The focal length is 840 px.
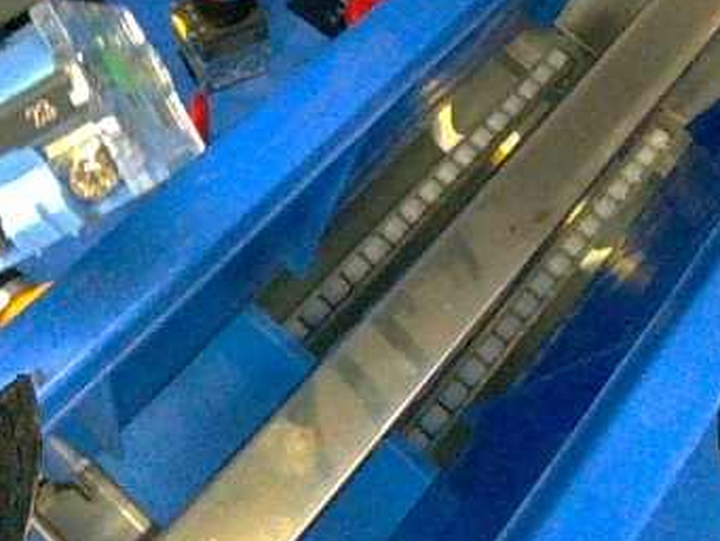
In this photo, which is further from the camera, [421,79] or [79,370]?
[421,79]

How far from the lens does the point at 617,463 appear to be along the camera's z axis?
0.567 ft

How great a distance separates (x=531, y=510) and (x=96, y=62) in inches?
4.65

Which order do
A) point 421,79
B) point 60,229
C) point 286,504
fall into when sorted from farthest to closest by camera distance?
point 286,504
point 421,79
point 60,229

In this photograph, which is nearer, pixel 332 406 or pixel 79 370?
pixel 79 370

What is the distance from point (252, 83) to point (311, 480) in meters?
0.19

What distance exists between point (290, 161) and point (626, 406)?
3.49 inches

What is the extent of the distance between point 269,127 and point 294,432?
0.518 feet

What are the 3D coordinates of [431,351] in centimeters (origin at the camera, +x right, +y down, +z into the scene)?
(2.8, 3.3, 34.6)

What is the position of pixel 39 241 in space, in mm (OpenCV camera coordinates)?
(-52, -5, 133)

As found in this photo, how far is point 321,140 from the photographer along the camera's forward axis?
7.60 inches

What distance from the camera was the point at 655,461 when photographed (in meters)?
0.17

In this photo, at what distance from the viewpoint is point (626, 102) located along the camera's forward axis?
429 millimetres

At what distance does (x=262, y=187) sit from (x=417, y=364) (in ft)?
0.57

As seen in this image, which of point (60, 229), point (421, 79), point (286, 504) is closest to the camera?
point (60, 229)

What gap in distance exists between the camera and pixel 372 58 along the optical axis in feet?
0.67

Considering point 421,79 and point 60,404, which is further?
point 421,79

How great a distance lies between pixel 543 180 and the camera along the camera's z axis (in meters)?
0.40

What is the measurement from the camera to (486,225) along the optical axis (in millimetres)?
377

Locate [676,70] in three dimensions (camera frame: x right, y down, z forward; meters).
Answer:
(0.166, -0.105, 0.446)

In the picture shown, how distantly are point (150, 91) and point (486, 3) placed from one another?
117mm

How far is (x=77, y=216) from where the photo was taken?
0.426 feet

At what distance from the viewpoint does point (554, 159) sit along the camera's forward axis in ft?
1.32
